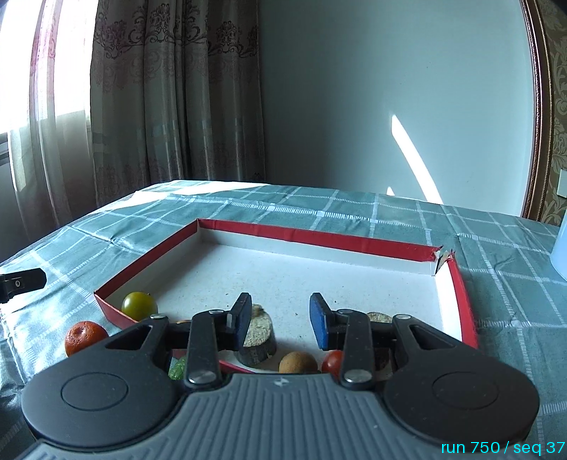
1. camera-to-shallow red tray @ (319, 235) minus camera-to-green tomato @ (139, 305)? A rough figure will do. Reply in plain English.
Estimated 11 centimeters.
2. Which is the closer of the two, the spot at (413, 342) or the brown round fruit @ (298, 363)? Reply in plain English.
The spot at (413, 342) is closest.
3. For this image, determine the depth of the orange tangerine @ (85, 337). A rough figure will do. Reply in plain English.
Roughly 16 centimeters from the viewpoint.
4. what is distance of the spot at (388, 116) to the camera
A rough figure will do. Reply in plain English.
92 centimeters or so.
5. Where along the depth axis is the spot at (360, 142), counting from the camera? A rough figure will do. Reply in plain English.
104 centimeters.
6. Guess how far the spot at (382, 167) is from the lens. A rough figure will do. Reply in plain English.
I'd estimate 102 centimeters.
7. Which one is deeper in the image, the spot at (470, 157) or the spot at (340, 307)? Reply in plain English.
The spot at (470, 157) is the farther one.
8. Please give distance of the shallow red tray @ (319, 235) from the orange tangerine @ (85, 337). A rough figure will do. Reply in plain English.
Somewhere around 27 centimeters.
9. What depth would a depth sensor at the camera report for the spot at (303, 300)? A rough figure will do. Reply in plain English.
Roughly 25 centimeters.
